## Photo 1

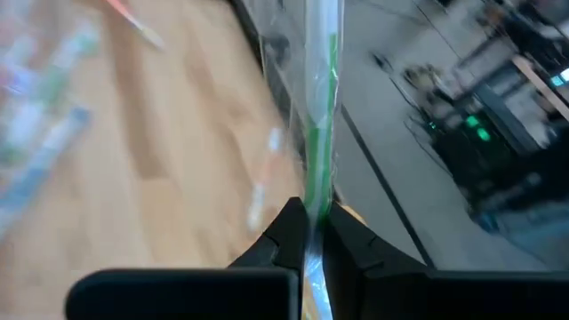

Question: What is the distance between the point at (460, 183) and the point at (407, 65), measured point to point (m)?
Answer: 1.65

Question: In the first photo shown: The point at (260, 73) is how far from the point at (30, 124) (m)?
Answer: 0.32

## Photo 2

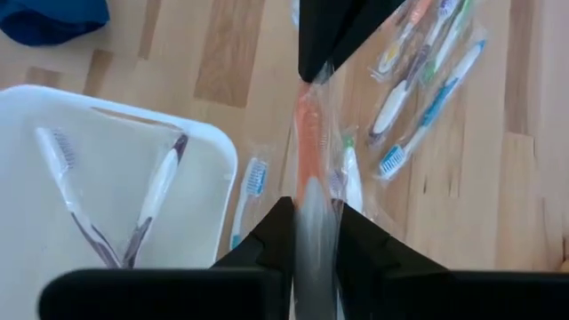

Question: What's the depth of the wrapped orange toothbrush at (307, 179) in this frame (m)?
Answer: 0.09

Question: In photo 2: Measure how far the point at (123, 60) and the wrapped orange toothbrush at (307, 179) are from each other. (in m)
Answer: 0.23

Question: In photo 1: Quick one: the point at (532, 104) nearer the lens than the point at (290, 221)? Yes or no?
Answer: no

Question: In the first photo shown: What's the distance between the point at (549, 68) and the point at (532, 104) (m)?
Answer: 0.35

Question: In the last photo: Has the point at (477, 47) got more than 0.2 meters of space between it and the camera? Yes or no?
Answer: yes

